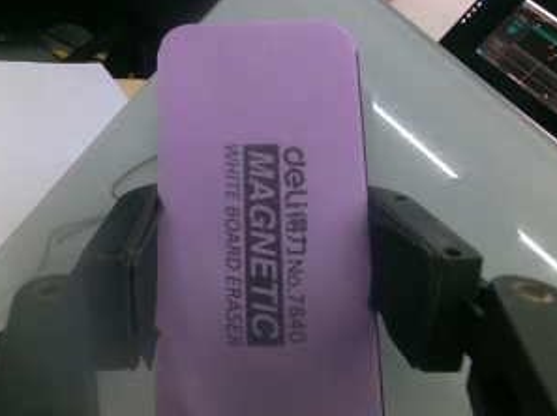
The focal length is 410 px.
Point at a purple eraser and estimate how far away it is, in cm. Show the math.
Pixel: (267, 325)
Edge pixels: (162, 219), (366, 219)
Span in pixels = 366 - 162 = 204 px
Physical span: about 4.1 cm
Distance = focal length * physical span / span in pixels = 410 * 4.1 / 204 = 8.2 cm
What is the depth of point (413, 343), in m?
0.070
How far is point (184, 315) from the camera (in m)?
0.081
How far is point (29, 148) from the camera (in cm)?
37.6
